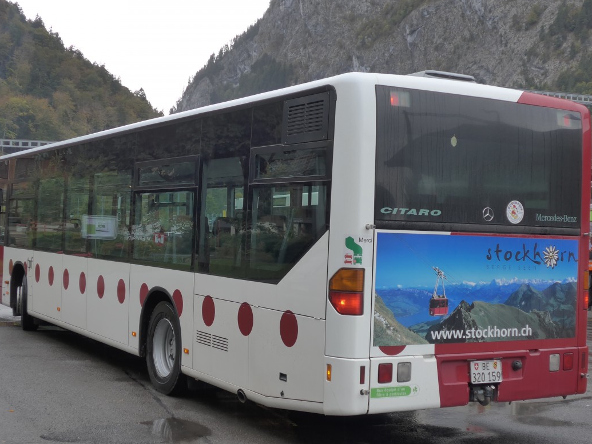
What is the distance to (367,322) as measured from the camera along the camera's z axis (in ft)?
18.7

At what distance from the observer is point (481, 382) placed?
20.5 feet

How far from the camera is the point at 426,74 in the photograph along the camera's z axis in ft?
21.7

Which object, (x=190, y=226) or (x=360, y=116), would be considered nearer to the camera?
(x=360, y=116)

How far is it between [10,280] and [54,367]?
13.2 ft

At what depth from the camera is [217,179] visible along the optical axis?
289 inches

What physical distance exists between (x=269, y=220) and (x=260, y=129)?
0.81 metres

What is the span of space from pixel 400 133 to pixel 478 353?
185 cm

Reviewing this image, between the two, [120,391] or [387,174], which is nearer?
[387,174]

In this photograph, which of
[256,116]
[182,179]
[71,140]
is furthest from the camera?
[71,140]

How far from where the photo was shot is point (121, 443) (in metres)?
6.30

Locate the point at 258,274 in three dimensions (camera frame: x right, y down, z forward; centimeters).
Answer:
(-31, 43, 655)

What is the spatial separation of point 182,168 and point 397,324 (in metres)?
3.15

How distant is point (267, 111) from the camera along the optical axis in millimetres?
6624

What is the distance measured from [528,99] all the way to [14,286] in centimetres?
956

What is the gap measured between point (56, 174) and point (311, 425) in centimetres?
627

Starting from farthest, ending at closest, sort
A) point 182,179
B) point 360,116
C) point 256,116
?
1. point 182,179
2. point 256,116
3. point 360,116

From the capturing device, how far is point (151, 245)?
8543mm

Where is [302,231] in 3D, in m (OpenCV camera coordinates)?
(0.05, 0.07, 6.07)

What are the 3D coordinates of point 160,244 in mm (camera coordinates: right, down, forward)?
(-1421, 240, 8325)

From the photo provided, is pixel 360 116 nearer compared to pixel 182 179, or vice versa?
pixel 360 116

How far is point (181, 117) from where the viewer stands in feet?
26.6

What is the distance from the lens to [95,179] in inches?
402
